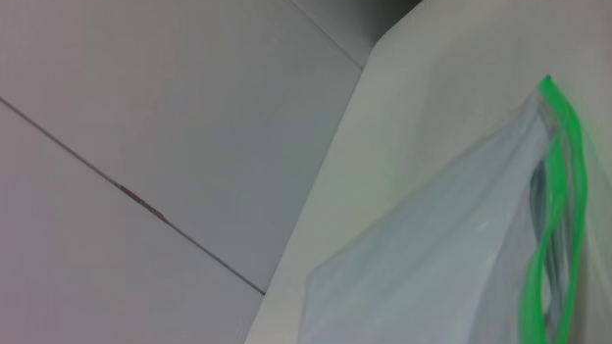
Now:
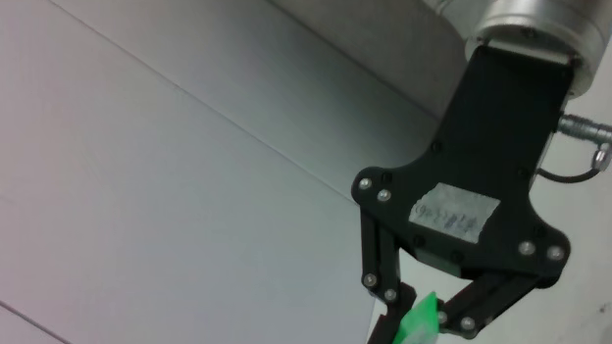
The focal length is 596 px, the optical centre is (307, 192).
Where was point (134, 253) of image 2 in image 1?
[96, 41]
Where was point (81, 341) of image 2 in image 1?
[36, 116]
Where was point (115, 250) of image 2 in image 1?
[75, 33]
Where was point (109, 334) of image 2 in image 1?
[65, 115]
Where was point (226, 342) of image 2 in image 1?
[183, 144]
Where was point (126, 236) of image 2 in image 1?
[88, 22]
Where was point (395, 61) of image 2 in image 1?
out of view
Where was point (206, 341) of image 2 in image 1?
[163, 140]
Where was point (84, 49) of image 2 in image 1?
out of view
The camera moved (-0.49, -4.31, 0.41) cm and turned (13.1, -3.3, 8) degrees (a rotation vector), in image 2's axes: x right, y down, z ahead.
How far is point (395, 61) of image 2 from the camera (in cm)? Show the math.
In image 1: out of view, so can't triangulate
Depth by eye ≈ 115.7 cm
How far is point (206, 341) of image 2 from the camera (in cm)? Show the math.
In image 1: (163, 140)
Lens distortion: small
With the camera's turn undone = (163, 140) rotated by (-13.1, 3.3, -8) degrees = (201, 295)
Disparity in y = 295 − 341 = -46 px
Pixels from centre = 295 − 192 = 103 px
Depth = (focal length × move down − pixels from centre × move ahead) / disparity = (596 × (-4.31) − 103 × 0.41) / (-46) = (-2568.76 − 42.23) / (-46) = -2610.99 / (-46) = 56.8 cm
